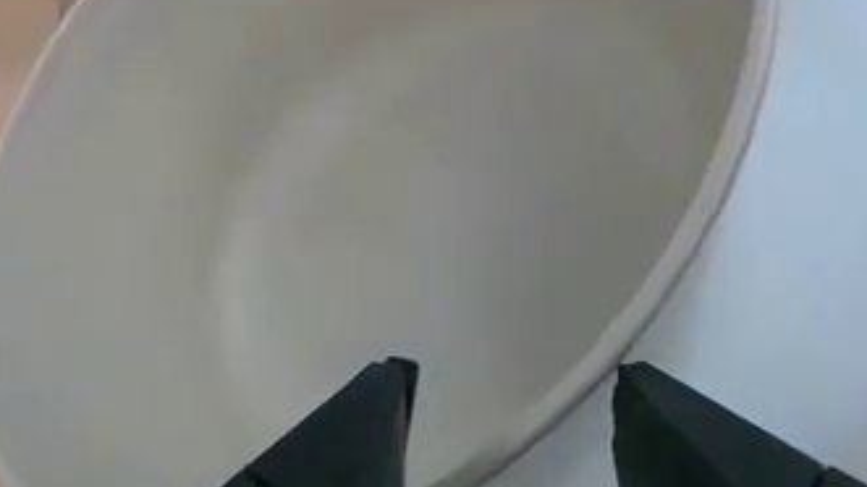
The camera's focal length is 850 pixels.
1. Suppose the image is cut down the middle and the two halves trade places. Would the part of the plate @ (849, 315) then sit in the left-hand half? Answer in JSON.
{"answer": "yes"}
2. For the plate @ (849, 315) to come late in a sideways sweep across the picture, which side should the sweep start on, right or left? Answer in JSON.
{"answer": "left"}
